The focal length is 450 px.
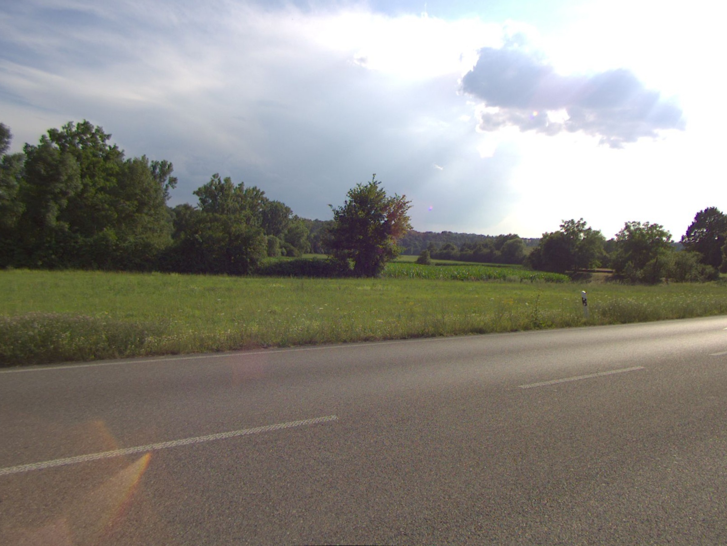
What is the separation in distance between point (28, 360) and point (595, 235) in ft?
269

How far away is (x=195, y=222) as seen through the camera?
36957 mm

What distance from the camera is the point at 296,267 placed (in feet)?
130

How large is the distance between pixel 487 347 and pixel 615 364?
7.23ft

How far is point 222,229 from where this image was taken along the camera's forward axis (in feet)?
126

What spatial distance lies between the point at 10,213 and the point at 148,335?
3969 centimetres

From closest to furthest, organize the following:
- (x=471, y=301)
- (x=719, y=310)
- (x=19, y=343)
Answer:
(x=19, y=343) → (x=471, y=301) → (x=719, y=310)

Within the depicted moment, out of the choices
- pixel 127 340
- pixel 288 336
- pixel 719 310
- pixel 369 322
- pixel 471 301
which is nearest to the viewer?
pixel 127 340

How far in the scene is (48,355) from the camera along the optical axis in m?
6.73

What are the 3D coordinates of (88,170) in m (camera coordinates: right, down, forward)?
(-29.59, -10.52, 47.22)

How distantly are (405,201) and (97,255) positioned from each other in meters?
26.8

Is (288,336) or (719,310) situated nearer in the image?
(288,336)

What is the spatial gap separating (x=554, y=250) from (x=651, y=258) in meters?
14.4

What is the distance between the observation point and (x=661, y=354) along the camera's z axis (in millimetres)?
8799

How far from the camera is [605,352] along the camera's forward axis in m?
8.72

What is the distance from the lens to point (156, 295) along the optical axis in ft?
46.6

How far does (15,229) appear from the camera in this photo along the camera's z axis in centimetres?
3363

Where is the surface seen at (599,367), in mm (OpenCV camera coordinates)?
(3757, 1450, 7264)

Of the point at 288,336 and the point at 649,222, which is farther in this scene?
the point at 649,222

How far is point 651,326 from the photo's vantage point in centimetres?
1356

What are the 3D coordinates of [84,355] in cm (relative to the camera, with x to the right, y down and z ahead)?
(-441, 124, 692)

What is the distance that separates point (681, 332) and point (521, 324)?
13.1 feet

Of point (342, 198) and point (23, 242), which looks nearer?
point (23, 242)
